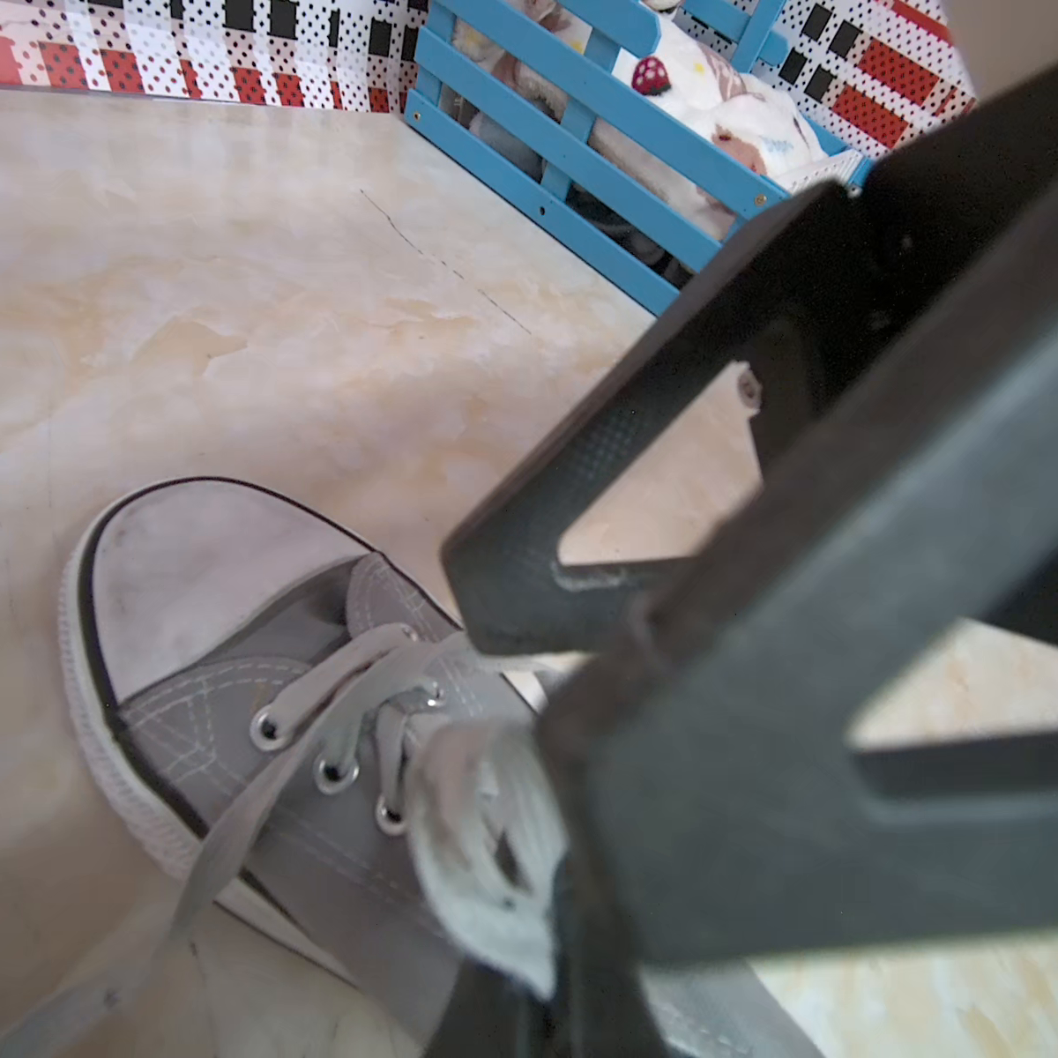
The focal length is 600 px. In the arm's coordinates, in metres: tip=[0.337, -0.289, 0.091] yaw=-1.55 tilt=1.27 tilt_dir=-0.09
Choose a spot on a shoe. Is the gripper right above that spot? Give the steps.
Shoe: at (254, 724)
Spot straight below the gripper: (432, 965)
Error right in the picture ≈ -0.053 m
Error up in the picture ≈ 0.031 m
Picture right, in the arm's axes = (cos(yaw), sin(yaw)) = (cos(-1.55), sin(-1.55)) = (0.021, -1.000)
Picture up, in the arm's axes = (-sin(yaw), cos(yaw)) = (1.000, 0.021)
Move = error right · picture right + error up · picture up = -0.053 · (0.021, -1.000) + 0.031 · (1.000, 0.021) = (0.030, 0.054) m
Target = tip + move = (0.337, -0.289) + (0.030, 0.054) = (0.367, -0.235) m
Distance to move = √(0.030² + 0.054²) = 0.062 m
Lined up (within 0.02 m)? 0.062 ≥ 0.02, so no
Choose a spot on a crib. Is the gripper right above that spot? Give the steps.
Crib: at (563, 129)
Spot straight below the gripper: (432, 965)
Error right in the picture ≈ 0.016 m
Error up in the picture ≈ 0.428 m
Picture right, in the arm's axes = (cos(yaw), sin(yaw)) = (cos(-1.55), sin(-1.55)) = (0.021, -1.000)
Picture up, in the arm's axes = (-sin(yaw), cos(yaw)) = (1.000, 0.021)
Move = error right · picture right + error up · picture up = 0.016 · (0.021, -1.000) + 0.428 · (1.000, 0.021) = (0.428, -0.007) m
Target = tip + move = (0.337, -0.289) + (0.428, -0.007) = (0.765, -0.296) m
Distance to move = √(0.428² + (-0.007)²) = 0.428 m
Lined up (within 0.02 m)? 0.428 ≥ 0.02, so no
